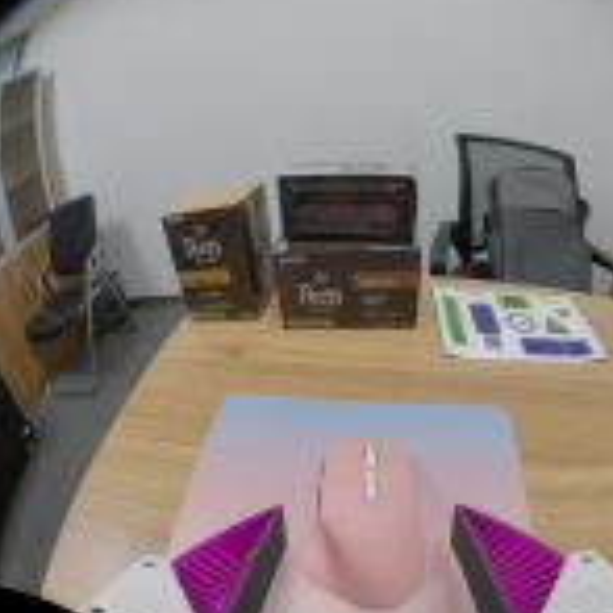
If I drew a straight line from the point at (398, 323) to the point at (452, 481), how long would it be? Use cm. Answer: 19.7 centimeters
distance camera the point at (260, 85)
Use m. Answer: 1.365 meters
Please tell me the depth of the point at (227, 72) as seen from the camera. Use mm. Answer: 1353 millimeters
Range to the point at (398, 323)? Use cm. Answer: 39.4 centimeters
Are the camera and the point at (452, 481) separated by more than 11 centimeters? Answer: Yes
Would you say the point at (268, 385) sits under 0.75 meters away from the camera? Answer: Yes
